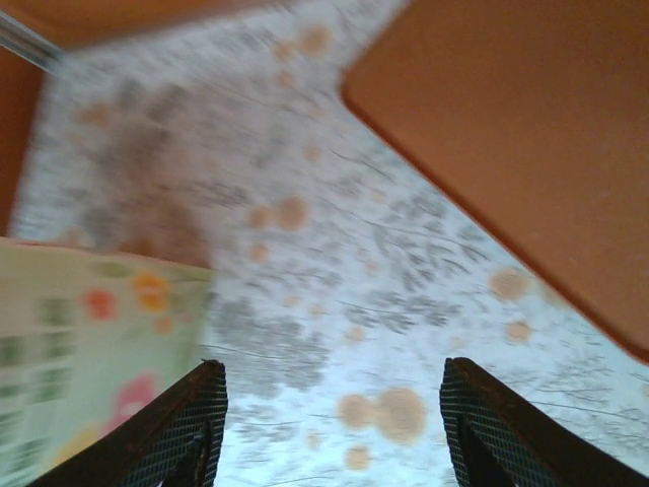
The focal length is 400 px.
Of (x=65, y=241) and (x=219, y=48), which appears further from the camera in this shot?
(x=65, y=241)

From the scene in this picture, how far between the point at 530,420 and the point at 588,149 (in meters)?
0.318

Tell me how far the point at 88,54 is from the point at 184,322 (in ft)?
1.661

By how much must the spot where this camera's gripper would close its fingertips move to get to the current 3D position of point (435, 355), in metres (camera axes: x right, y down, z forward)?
(0.090, 0.059, 0.235)

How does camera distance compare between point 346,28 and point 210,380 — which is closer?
point 210,380

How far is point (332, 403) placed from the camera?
1.181 feet

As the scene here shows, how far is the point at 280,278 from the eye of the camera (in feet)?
1.333

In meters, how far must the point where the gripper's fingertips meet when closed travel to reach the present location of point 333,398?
0.285

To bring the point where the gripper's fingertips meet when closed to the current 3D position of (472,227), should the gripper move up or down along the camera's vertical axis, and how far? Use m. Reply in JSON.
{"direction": "up", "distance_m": 0.049}

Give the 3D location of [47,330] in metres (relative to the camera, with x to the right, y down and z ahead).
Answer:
(-0.189, 0.056, 0.265)

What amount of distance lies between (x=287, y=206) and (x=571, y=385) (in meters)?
0.295

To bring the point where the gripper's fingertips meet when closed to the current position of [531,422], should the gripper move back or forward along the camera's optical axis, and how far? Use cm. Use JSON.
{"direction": "back", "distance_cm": 3.4}

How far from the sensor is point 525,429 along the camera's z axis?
2.38 inches

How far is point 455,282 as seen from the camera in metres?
0.335

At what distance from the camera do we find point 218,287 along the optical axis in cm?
43.7

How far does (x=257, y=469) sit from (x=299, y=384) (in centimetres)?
9.4

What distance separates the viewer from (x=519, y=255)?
1.032ft

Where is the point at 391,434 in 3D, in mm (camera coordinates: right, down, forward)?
(56, 159, 334)

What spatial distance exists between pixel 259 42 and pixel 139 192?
0.245 metres

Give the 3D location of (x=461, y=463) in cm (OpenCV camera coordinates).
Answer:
(2.9, 4.6, 8.4)

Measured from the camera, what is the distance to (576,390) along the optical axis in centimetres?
28.6

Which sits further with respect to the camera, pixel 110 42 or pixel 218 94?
pixel 110 42

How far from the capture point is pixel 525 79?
33.8cm

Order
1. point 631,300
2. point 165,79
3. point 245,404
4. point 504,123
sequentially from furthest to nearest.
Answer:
point 165,79 → point 245,404 → point 504,123 → point 631,300

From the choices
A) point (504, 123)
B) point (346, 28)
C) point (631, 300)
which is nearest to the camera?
point (631, 300)

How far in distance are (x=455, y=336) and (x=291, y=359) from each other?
0.514 feet

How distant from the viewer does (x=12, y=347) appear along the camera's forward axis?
245 millimetres
